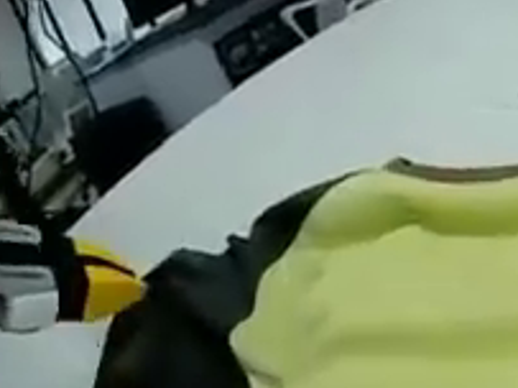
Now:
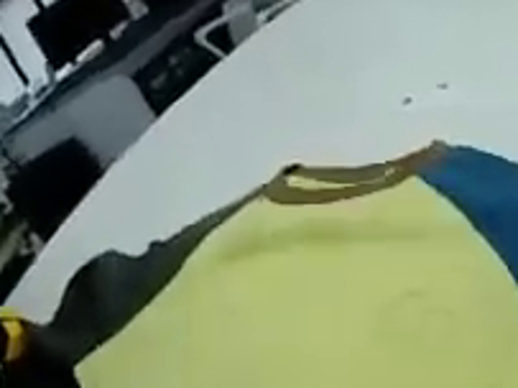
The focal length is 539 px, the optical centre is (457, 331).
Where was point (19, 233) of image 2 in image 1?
[76, 184]
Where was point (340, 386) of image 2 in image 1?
[460, 369]
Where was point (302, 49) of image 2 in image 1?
[404, 35]
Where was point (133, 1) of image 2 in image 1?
out of view
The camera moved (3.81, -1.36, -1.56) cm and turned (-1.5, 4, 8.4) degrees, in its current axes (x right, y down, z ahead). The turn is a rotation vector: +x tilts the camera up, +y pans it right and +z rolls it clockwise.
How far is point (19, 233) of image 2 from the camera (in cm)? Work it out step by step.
Match in image 1: (76, 184)
Lens distortion: too large to triangulate
Depth ≈ 268.5 cm
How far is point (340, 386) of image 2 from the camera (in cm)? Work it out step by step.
Match in image 1: (460, 369)
Lens distortion: small
Without the rotation = (460, 369) rotated by (1.5, -4, -8.4) degrees = (427, 357)
Disparity in x = 427 - 340 = 87 px
Pixels from centre = 427 - 457 = -30 px
Depth = (focal length × move right - pixels from centre × move ahead) / disparity = (539 × 3.81 - (-30) × (-1.56)) / 87 = (2053.59 - 46.8) / 87 = 2006.79 / 87 = 23.1 cm
